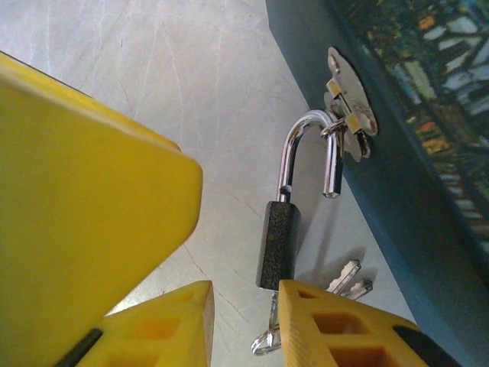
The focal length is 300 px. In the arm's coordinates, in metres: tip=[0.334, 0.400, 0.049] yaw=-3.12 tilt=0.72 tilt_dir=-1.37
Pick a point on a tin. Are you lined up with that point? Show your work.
Tin: pixel (428, 115)
Spot straight below the gripper: (258, 288)
Gap right in the image ≈ 0.040 m
Gap up in the image ≈ 0.034 m
Image right, in the arm's axes = (cos(yaw), sin(yaw)) = (cos(-3.12), sin(-3.12)) = (-1.000, -0.022)
Image up, in the arm's axes = (-sin(yaw), cos(yaw)) = (0.022, -1.000)
Move = gap right · image right + gap up · image up = 0.040 · (-1.000, -0.022) + 0.034 · (0.022, -1.000) = (-0.039, -0.035) m
Goal = tip + move = (0.334, 0.400) + (-0.039, -0.035) = (0.295, 0.365) m
Distance to move = √((-0.039)² + (-0.035)²) = 0.052 m
Lined up (within 0.02 m)? 0.052 ≥ 0.02, so no
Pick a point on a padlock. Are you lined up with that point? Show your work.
Padlock: pixel (276, 245)
Spot straight below the gripper: (258, 288)
Gap right in the image ≈ 0.010 m
Gap up in the image ≈ 0.016 m
Image right, in the arm's axes = (cos(yaw), sin(yaw)) = (cos(-3.12), sin(-3.12)) = (-1.000, -0.022)
Image up, in the arm's axes = (-sin(yaw), cos(yaw)) = (0.022, -1.000)
Move = gap right · image right + gap up · image up = 0.010 · (-1.000, -0.022) + 0.016 · (0.022, -1.000) = (-0.010, -0.016) m
Goal = tip + move = (0.334, 0.400) + (-0.010, -0.016) = (0.324, 0.384) m
Distance to move = √((-0.010)² + (-0.016)²) = 0.019 m
Lined up (within 0.02 m)? 0.019 < 0.02, so yes
